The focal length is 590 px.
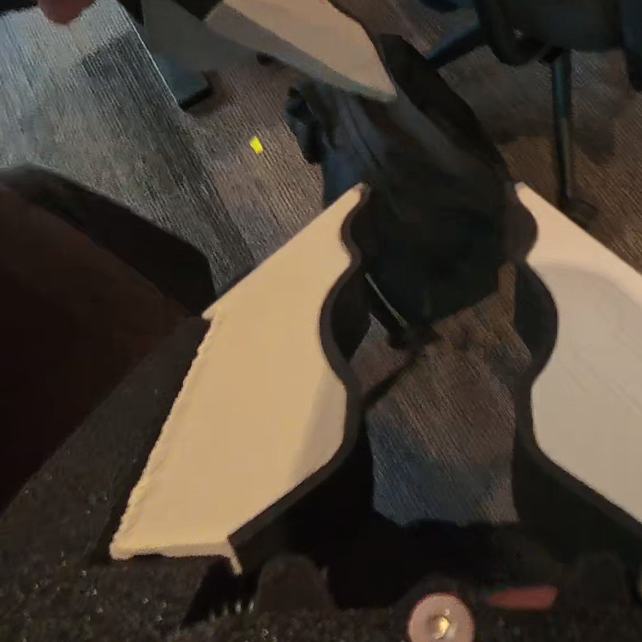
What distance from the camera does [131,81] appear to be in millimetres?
1317

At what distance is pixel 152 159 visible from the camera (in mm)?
1260

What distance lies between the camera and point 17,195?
0.244 meters

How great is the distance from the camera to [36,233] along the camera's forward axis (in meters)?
0.203

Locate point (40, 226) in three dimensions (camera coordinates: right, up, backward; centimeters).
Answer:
(-9.2, 3.5, -22.6)

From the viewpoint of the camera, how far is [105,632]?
0.064 m

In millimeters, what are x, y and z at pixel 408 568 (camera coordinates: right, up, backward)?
(54, -137, -349)

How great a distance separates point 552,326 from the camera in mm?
89

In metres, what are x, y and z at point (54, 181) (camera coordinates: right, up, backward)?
(-0.107, 0.062, -0.271)

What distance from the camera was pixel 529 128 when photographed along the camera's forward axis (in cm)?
100.5

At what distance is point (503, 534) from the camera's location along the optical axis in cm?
89.6

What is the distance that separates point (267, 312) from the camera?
0.099m
